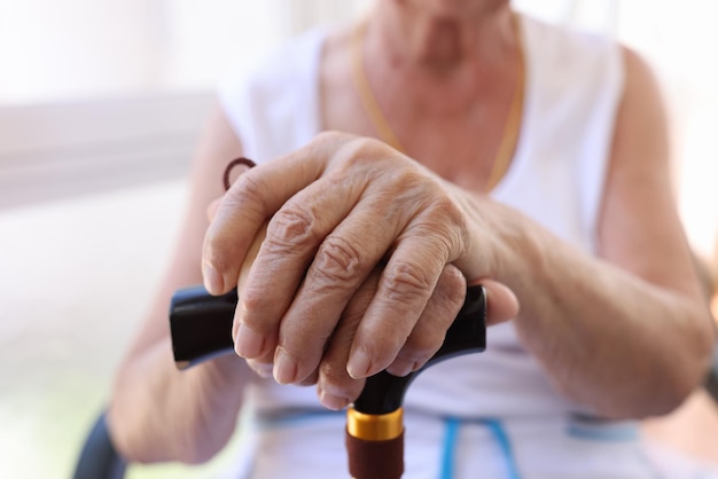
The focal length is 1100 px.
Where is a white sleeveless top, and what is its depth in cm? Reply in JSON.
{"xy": [525, 186], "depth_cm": 74.8}
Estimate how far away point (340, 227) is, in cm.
46.6
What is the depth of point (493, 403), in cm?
72.3
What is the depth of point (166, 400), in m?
0.681
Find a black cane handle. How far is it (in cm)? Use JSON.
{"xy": [379, 392], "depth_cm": 47.1}
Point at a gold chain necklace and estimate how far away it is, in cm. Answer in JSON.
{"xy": [391, 134], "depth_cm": 73.8}
